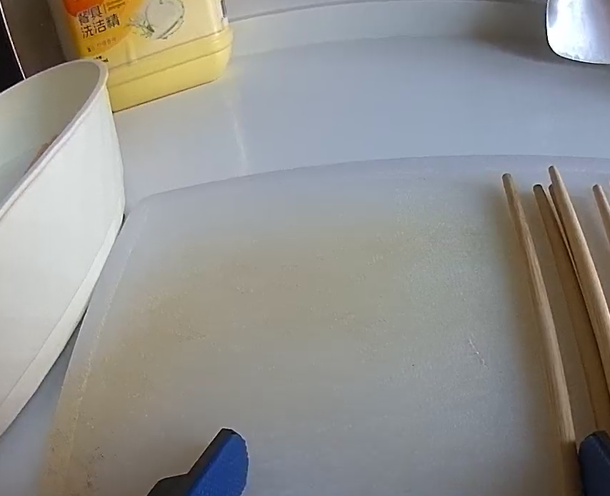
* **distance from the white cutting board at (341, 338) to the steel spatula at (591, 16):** 14.2 in
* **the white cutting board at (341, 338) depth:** 5.5 in
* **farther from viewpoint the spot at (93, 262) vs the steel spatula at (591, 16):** the steel spatula at (591, 16)
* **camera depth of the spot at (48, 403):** 6.1 in
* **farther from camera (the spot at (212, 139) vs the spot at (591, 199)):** the spot at (212, 139)
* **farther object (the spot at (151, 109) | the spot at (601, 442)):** the spot at (151, 109)
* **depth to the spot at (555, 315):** 5.1 in
